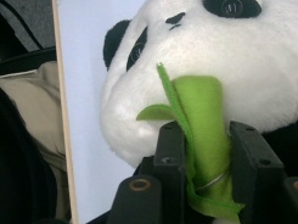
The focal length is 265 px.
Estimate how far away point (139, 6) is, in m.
0.238
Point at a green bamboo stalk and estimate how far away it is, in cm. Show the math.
Location: (202, 123)
Opposite edges: (175, 78), (199, 212)
Apparent span = √((199 − 175)² + (212 − 78)²) = 136 px
Physical span ≈ 4.7 cm
Distance from the camera = focal length × physical span / apparent span = 265 × 4.7 / 136 = 9.2 cm
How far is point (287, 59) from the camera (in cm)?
10.9
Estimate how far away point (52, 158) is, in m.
0.333
